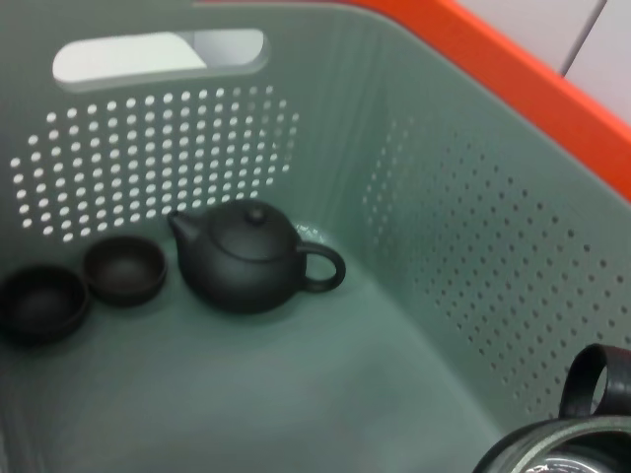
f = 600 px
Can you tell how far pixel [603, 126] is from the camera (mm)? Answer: 258 millimeters
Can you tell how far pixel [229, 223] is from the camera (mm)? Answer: 355 millimeters
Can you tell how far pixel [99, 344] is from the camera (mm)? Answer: 340 millimeters
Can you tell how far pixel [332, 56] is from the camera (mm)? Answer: 346 millimeters
